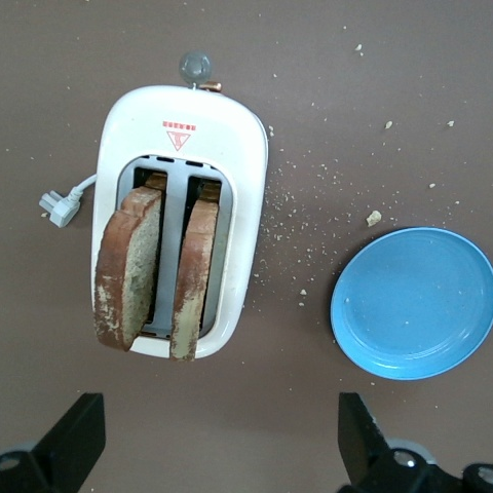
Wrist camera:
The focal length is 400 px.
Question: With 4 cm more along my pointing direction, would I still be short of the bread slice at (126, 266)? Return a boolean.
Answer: true

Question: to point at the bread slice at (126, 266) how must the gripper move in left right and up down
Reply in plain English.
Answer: For a straight-on approach to the bread slice at (126, 266), shift the end effector 6.5 cm to the left and 4.5 cm up.

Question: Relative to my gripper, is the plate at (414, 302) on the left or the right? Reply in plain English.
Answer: With the gripper as reference, the plate sits to the right.

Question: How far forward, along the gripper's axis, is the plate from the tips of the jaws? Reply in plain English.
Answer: The along-axis distance from the fingertips to the plate works out to 32.3 cm.

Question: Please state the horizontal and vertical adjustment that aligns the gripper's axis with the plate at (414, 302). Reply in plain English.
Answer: Aligning the claw with the plate at (414, 302) in the gripper's own frame takes 21.4 cm to the right and 3.0 cm down.

